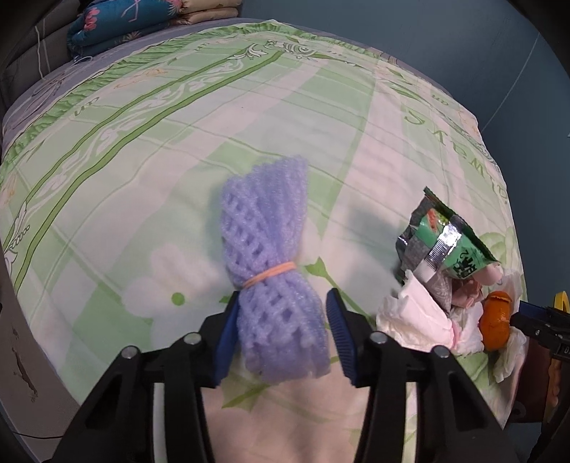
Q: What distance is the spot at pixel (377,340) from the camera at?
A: 7.2 cm
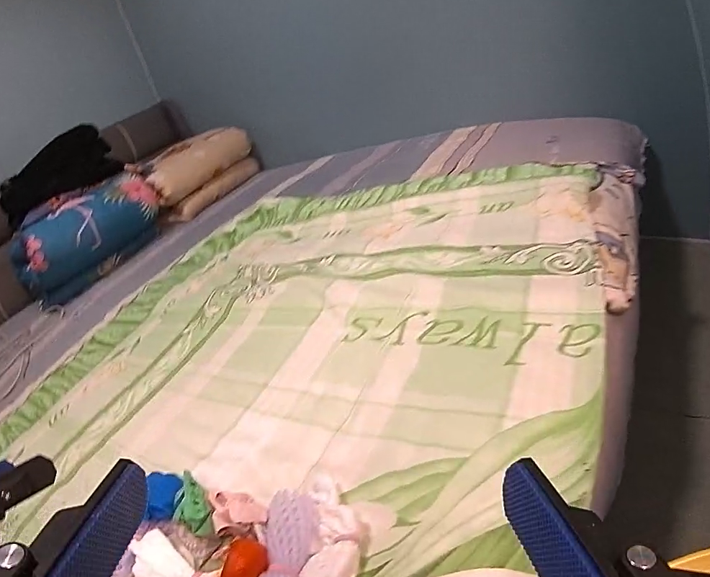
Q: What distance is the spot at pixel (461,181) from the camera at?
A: 94.2 cm
